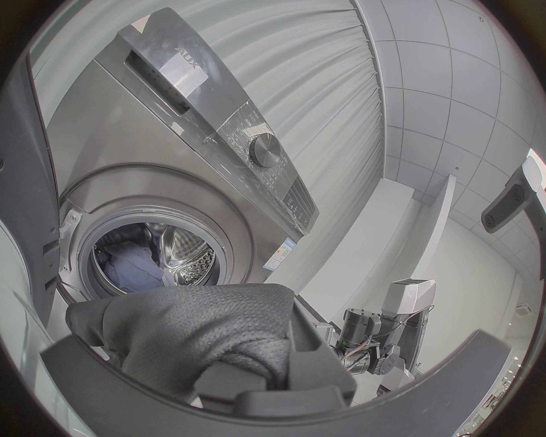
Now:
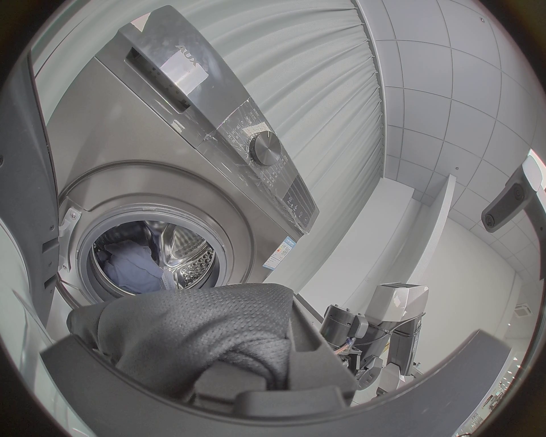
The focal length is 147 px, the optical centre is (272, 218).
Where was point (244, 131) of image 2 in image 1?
[244, 133]
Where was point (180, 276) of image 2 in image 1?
[180, 277]
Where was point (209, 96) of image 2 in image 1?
[208, 99]
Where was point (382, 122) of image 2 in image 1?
[381, 123]
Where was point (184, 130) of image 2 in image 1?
[184, 132]
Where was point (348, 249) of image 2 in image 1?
[348, 249]
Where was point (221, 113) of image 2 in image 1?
[221, 115]
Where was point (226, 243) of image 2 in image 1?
[226, 245]
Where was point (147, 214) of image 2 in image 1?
[147, 216]
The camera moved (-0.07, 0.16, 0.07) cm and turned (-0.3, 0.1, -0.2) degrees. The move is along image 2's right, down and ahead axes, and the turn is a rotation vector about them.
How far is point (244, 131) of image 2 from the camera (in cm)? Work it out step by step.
Same point in image 1: (244, 133)
Lens distortion: too large to triangulate
Depth by eye ≈ 20.9 cm
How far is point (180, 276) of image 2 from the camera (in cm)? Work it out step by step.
Same point in image 1: (180, 277)
Lens distortion: too large to triangulate
Depth by eye ≈ 52.9 cm
